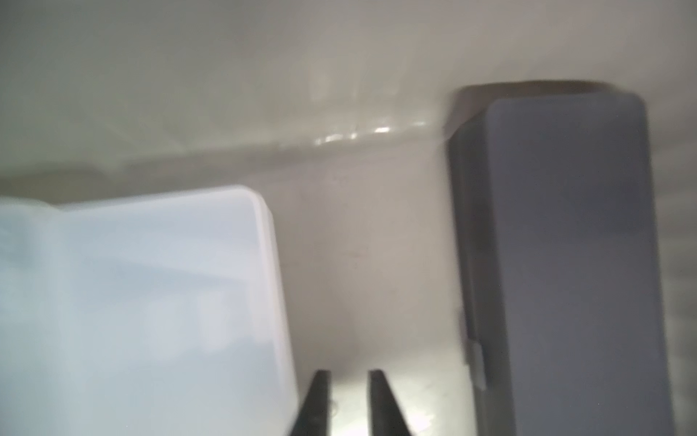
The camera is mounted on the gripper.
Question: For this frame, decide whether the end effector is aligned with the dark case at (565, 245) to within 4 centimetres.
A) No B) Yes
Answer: A)

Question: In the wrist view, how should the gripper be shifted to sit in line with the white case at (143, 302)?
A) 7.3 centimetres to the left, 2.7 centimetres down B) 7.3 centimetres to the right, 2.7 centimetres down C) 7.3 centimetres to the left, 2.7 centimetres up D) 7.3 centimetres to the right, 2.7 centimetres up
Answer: C)

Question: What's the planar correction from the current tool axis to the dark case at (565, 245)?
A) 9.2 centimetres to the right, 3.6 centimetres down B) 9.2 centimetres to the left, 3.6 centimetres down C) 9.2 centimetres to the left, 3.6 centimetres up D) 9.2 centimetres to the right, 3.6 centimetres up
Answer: D)

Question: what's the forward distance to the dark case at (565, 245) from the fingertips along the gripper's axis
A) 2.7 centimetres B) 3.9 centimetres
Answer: A)

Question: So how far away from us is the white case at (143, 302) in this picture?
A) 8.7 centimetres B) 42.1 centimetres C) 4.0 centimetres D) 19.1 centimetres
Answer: A)

